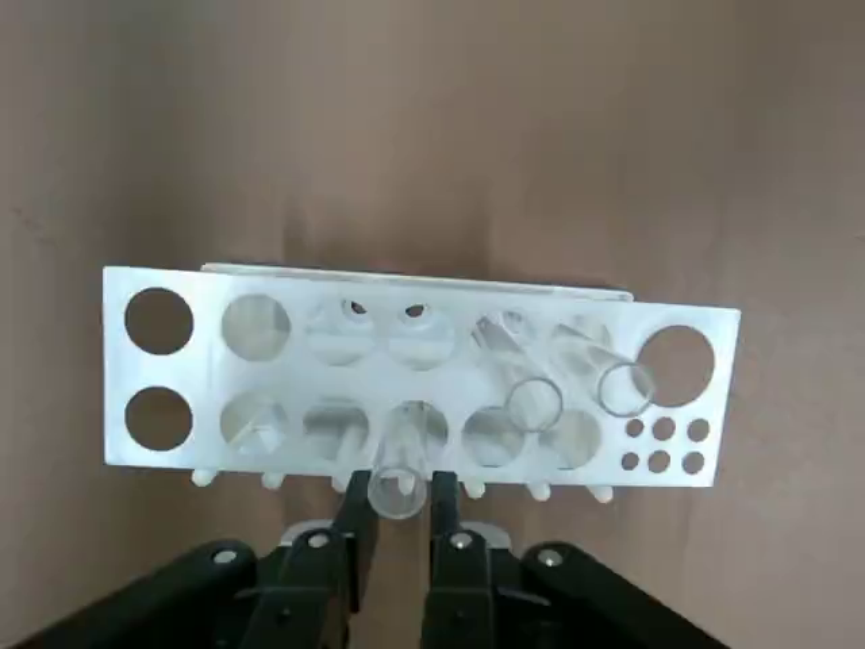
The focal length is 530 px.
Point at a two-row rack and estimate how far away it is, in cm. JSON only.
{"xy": [406, 373], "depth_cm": 18.0}
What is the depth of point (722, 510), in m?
0.303
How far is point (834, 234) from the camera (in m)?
0.283
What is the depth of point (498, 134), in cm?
26.4
